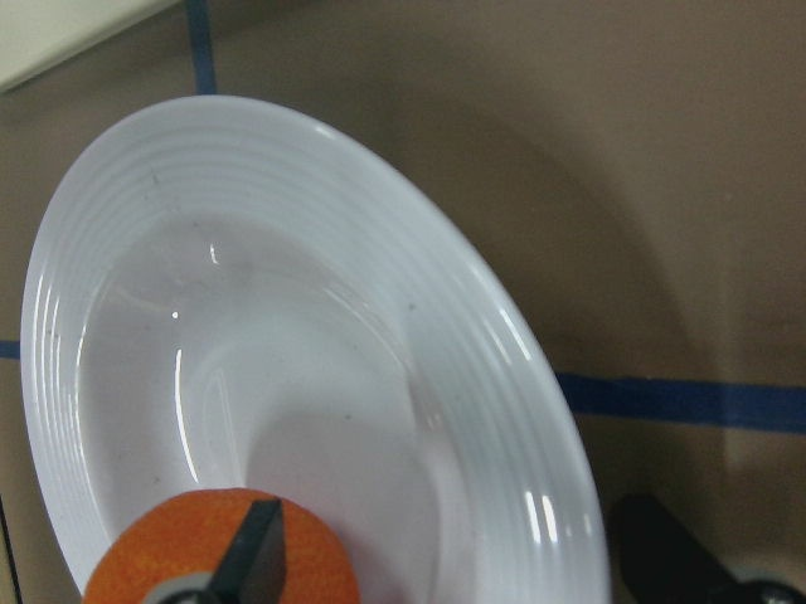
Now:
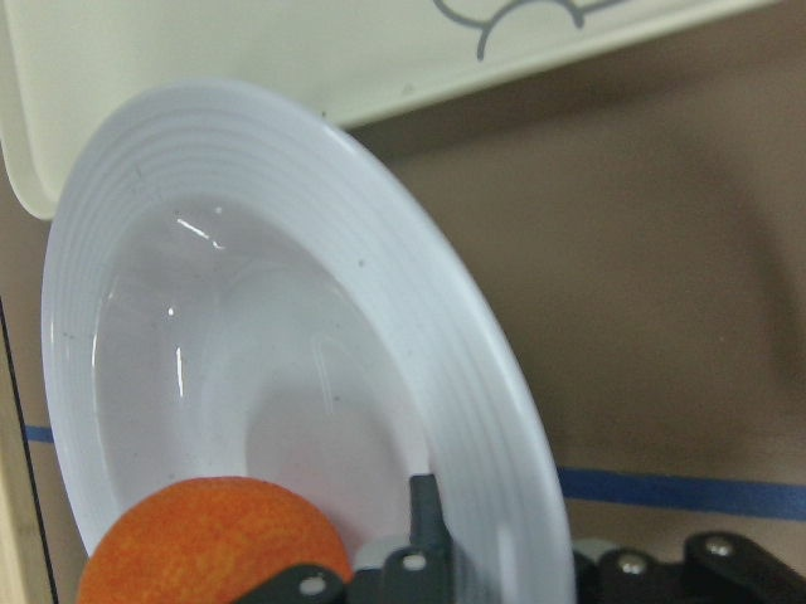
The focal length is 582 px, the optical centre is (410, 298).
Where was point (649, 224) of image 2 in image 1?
[641, 45]
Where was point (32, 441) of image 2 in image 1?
out of view
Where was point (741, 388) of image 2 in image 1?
[750, 261]
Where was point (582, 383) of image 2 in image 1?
[548, 263]
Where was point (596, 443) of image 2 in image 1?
[562, 339]
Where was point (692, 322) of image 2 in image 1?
[690, 176]
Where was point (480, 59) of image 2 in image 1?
out of view
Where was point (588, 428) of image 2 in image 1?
[553, 320]
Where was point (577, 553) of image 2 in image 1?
on the gripper
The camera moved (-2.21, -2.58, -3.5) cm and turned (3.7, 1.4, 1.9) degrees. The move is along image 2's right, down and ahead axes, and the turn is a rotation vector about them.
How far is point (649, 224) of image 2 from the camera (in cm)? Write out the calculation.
In image 1: (641, 45)
Lens distortion: small
With the camera's turn undone = (641, 45) rotated by (-3.7, -1.4, -1.9) degrees = (611, 84)
Shift in y = 84 − 224 = -140 px
Pixels from centre = 84 − 298 = -214 px
Depth = (focal length × move down − pixels from centre × move ahead) / shift = (582 × (-2.58) − (-214) × (-3.5)) / (-140) = (-1501.56 − 749) / (-140) = -2250.56 / (-140) = 16.1 cm
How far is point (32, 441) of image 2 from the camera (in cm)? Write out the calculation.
In image 1: out of view, so can't triangulate
Estimated depth ≈ 35.6 cm
